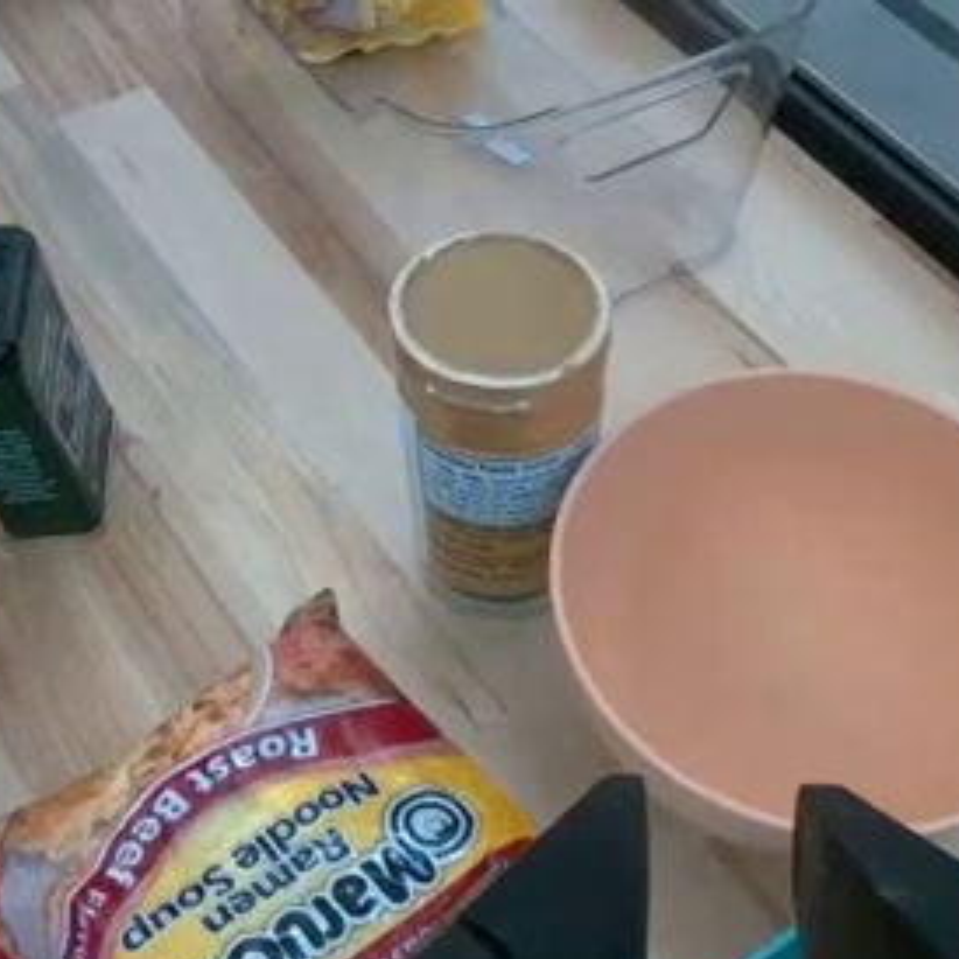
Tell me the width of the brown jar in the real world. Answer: approximately 0.051 m
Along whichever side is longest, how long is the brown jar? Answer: approximately 0.113 m
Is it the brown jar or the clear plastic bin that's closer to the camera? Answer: the brown jar
